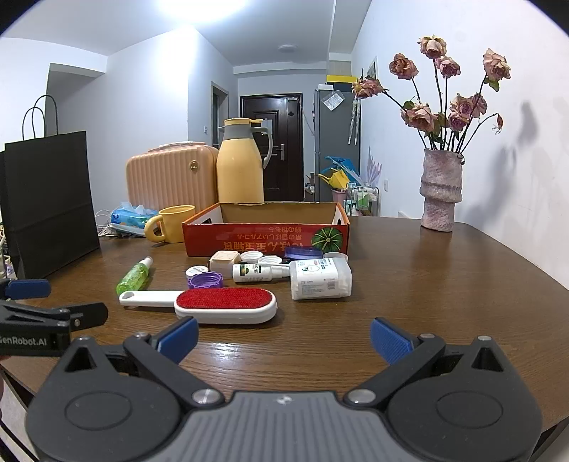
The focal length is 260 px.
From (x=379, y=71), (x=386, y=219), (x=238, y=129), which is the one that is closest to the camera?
(x=238, y=129)

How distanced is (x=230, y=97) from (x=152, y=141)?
78.01 inches

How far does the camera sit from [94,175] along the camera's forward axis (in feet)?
9.466

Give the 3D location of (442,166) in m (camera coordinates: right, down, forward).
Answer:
(0.442, -0.255, 0.619)

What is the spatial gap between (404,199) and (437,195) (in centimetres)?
100.5

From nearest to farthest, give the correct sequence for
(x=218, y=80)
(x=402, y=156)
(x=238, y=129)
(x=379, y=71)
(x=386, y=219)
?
(x=238, y=129) → (x=386, y=219) → (x=402, y=156) → (x=379, y=71) → (x=218, y=80)

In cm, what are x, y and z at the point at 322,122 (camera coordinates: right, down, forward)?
(44.7, -164.3, 293.0)

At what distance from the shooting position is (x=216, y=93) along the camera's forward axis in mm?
3498

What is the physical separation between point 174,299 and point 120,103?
3.596m

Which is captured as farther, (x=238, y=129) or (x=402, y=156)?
(x=402, y=156)

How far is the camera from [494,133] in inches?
22.75

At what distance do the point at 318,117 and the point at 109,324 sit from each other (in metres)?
3.234

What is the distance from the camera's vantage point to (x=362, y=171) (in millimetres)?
2851

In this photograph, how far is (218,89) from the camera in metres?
3.414

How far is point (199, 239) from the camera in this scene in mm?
513

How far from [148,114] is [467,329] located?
3.501m

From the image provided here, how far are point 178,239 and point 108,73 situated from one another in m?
3.698

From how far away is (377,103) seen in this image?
2.025m

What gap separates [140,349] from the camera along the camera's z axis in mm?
74

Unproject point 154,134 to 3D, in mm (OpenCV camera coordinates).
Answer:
(-1576, -1474, 2663)

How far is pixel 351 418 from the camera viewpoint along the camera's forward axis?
4.8cm

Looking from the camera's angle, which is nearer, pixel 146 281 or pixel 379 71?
pixel 146 281

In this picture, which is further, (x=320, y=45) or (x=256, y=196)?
(x=320, y=45)
